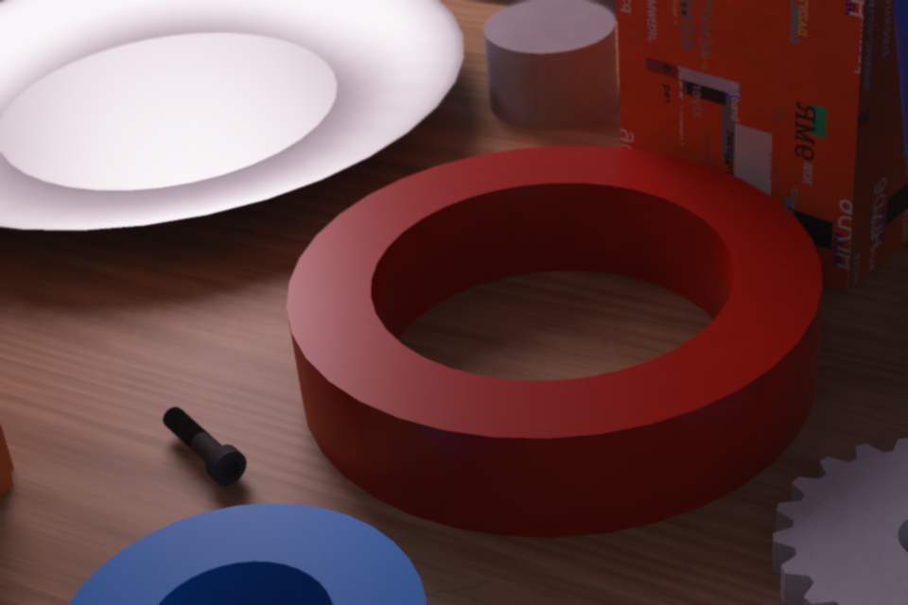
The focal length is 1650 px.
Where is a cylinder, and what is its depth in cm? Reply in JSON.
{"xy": [551, 63], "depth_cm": 43.8}
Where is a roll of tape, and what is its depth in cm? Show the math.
Pixel: (563, 429)
Endpoints: (296, 362), (820, 320)
Apparent span = √((820 − 296)² + (362 − 320)²) = 526 px
True span ≈ 10.4 cm
Distance from the camera = focal length × true span / apparent span = 1650 × 10.4 / 526 = 32.6 cm
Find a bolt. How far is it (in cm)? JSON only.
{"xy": [206, 447], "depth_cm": 33.5}
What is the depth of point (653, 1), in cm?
37.0
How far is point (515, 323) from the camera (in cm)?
37.3
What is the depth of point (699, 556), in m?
0.30
